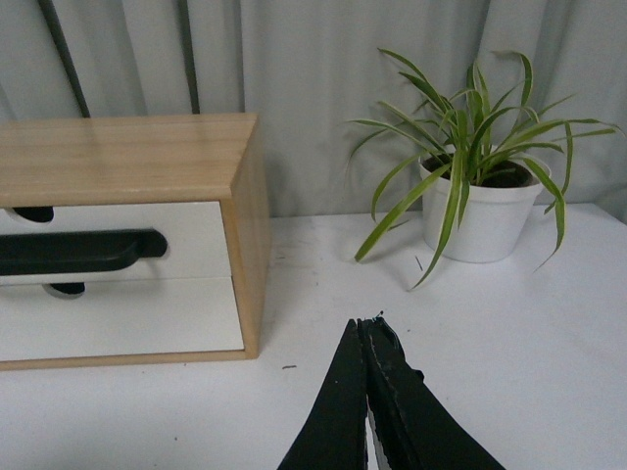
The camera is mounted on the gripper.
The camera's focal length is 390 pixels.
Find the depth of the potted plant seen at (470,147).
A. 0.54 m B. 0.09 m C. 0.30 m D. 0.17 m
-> A
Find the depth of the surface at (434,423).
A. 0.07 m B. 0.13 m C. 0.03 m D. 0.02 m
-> A
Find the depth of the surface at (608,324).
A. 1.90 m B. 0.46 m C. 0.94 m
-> B
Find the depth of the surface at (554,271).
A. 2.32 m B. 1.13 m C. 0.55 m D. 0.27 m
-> C
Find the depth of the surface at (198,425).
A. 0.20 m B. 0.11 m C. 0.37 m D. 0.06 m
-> C
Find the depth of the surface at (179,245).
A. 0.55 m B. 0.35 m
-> B
